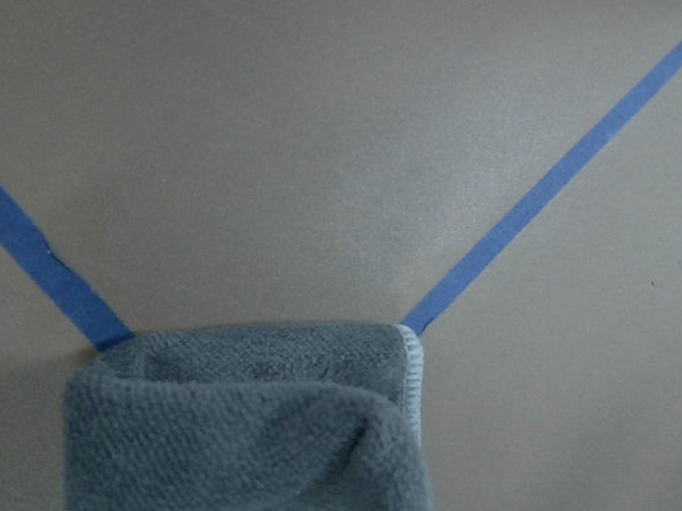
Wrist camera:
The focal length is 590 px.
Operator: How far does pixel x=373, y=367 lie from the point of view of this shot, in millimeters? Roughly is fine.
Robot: 199 mm
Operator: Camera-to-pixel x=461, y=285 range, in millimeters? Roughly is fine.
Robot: 228 mm
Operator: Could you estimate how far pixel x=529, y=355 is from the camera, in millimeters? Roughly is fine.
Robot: 243 mm
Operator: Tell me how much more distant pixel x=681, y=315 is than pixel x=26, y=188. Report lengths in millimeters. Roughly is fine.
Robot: 112 mm
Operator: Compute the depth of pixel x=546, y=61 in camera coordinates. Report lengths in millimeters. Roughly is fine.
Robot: 241 mm
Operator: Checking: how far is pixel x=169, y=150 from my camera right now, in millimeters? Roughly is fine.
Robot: 183 mm
